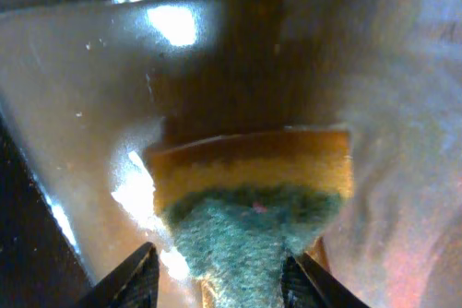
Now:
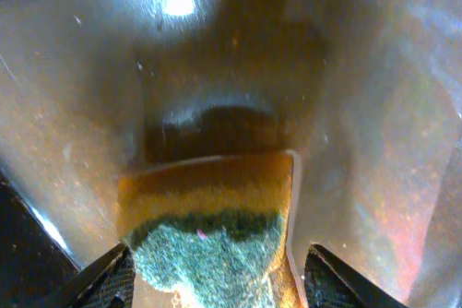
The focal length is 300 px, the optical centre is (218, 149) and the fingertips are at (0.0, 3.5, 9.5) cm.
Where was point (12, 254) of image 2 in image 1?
[33, 257]
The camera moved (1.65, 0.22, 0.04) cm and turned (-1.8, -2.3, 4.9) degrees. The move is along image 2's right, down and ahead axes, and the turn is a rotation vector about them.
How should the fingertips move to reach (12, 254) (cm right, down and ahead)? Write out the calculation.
In image 1: (33, 257)
Lens distortion: small
Without the rotation = (33, 257) rotated by (1.8, 2.3, -4.9) degrees = (60, 258)
Disparity in x = 60 - 12 = 48 px
Pixels from centre = 60 - 218 = -158 px
Depth = (focal length * move right - pixels from centre * move ahead) / disparity = (300 * 1.65 - (-158) * 0.04) / 48 = (495 - (-6.32)) / 48 = 501.32 / 48 = 10.4 cm
Right of the camera = (x - centre x) * depth / focal length = (12 - 218) * 10.4 / 300 = -7.1 cm
Down from the camera = (y - centre y) * depth / focal length = (254 - 149) * 10.4 / 300 = 3.6 cm
Offset = (right, down, depth) - fingertips = (-7.1, 3.6, 10.4) - (0.0, 3.5, 9.5) = (-7.1, 0.1, 0.9) cm
Is that point where the fingertips would close? no
